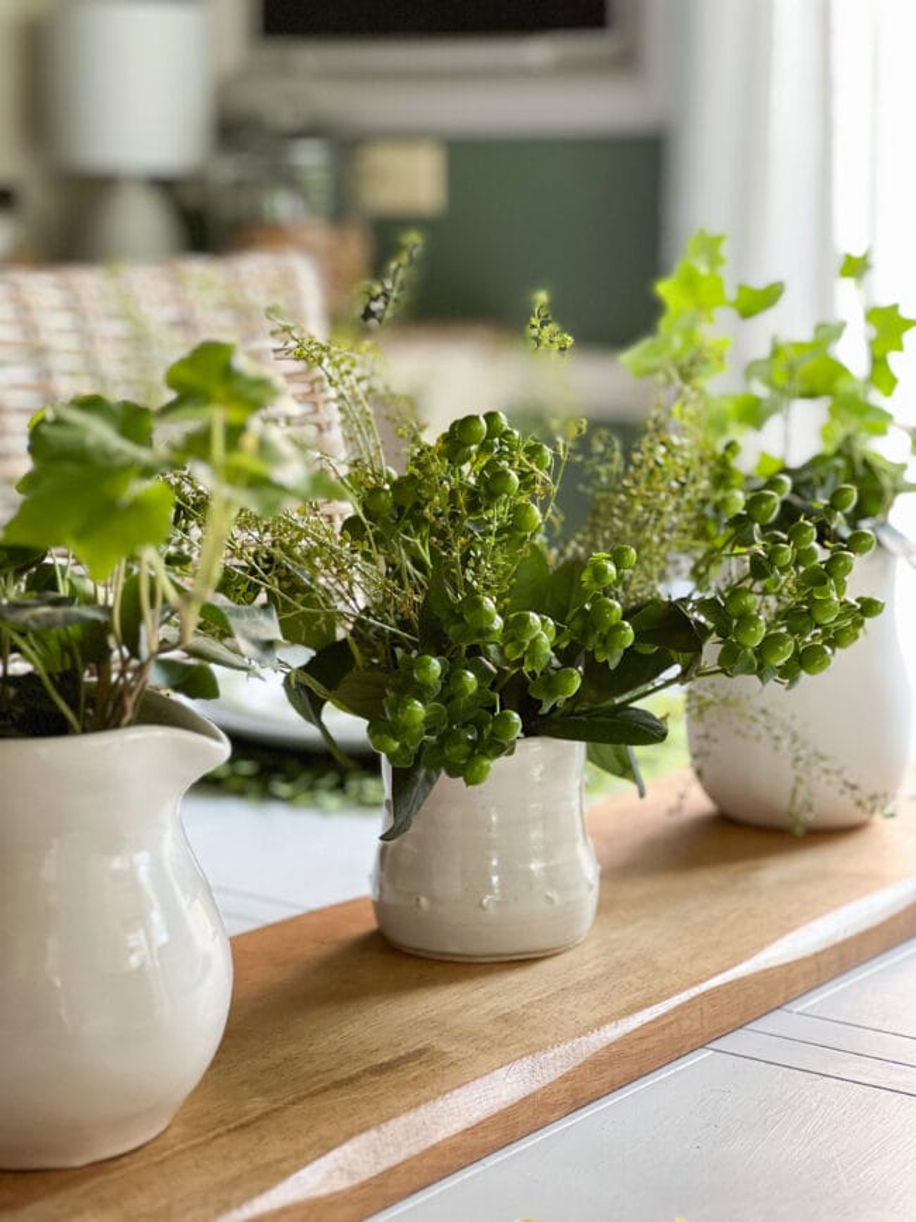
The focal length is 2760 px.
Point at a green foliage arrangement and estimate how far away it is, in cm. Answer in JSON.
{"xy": [526, 596], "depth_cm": 111.0}
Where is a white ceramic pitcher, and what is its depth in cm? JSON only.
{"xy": [493, 863], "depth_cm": 112.6}
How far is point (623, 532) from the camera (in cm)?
119.4
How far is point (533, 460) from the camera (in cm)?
107.6
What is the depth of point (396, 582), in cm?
110.5
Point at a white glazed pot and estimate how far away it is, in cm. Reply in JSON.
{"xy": [812, 732], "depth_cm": 129.1}
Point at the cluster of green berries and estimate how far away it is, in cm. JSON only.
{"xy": [461, 482], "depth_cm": 106.6}
